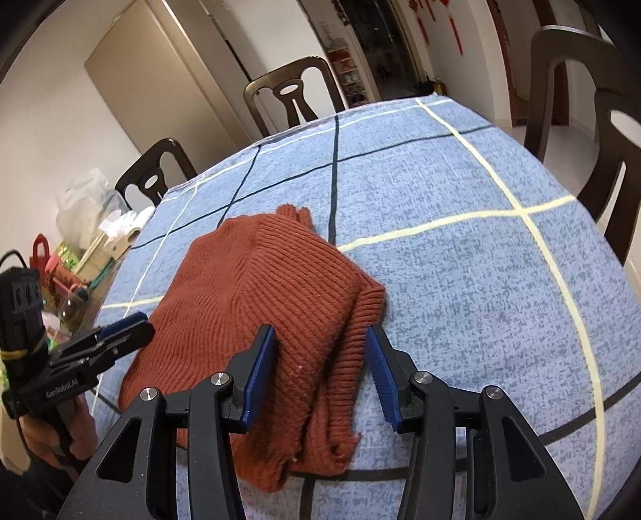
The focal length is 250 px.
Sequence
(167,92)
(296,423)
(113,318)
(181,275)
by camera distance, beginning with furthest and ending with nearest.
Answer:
1. (167,92)
2. (113,318)
3. (181,275)
4. (296,423)

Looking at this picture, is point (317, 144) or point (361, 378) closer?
point (361, 378)

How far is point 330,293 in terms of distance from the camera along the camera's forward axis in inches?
5.32

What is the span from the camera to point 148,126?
3.000 ft

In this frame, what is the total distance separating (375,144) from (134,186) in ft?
3.330

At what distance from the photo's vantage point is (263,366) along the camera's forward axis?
92 mm

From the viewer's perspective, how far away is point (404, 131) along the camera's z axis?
0.296m

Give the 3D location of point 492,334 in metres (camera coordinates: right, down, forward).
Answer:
(0.092, 0.038, 0.104)

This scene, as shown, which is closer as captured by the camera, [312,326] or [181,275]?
[312,326]

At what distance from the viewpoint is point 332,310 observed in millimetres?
128

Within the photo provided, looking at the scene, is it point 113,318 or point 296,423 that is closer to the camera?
point 296,423

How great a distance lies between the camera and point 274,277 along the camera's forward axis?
151 mm

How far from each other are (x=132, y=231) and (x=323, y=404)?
25.38 inches

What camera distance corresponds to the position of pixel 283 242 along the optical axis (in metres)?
0.169

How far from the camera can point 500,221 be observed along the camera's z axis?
14.6cm

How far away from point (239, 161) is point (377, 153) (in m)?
0.306

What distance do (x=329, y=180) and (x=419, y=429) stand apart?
0.839 ft

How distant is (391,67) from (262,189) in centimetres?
422.5

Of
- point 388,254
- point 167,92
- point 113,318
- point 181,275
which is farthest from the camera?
point 167,92

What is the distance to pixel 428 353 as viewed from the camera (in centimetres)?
11.5

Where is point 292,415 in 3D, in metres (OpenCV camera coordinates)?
(-0.013, 0.071, 0.097)

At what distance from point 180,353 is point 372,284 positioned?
13.6 cm

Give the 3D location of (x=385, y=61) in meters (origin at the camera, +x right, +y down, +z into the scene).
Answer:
(1.051, -3.236, 2.951)
